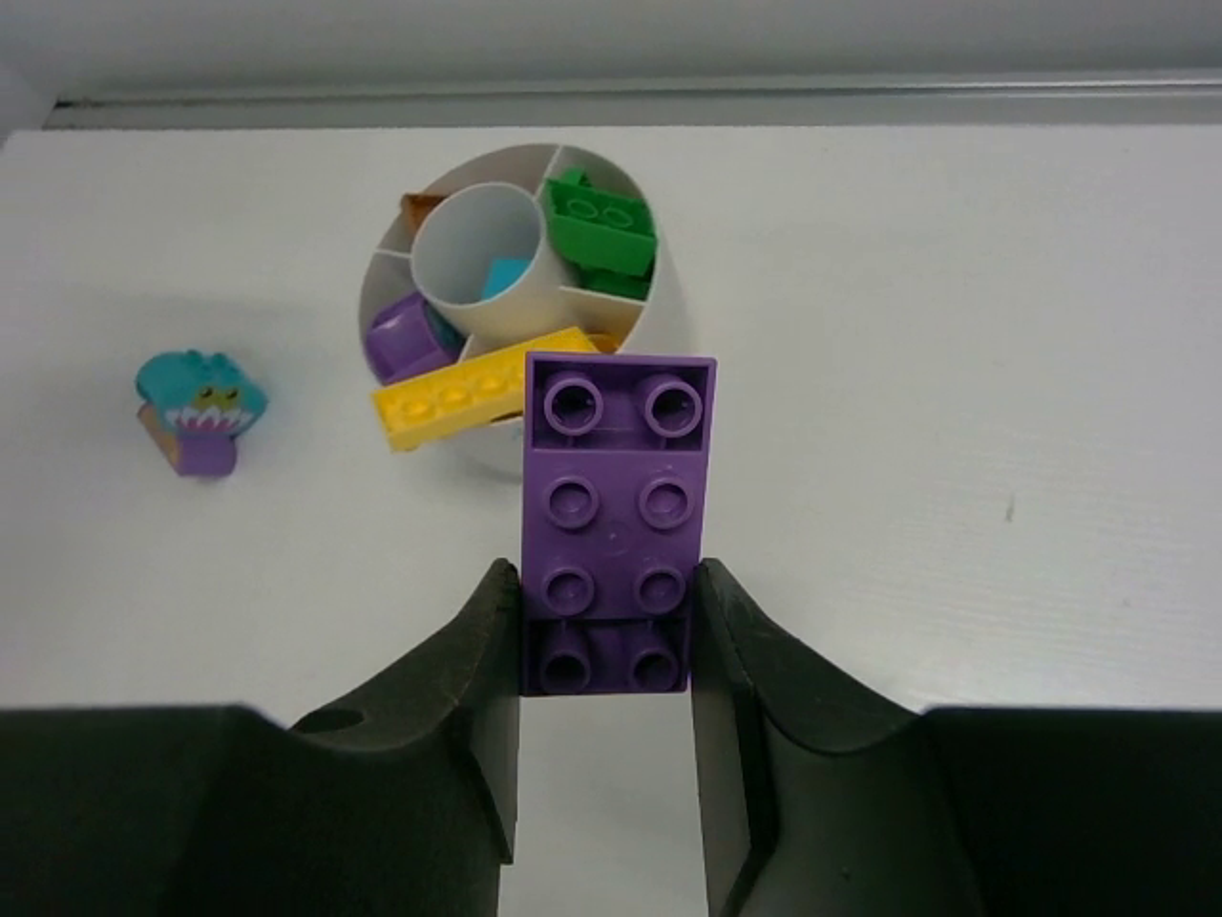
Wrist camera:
For a grab at the centre of this view, which way should the robot correct to get the dish at (367, 304), left or right? Answer: Left
Suppose the picture is rotated 270 degrees counterclockwise. Is the dish at (367, 304) then in the bottom or top half? Answer: Top
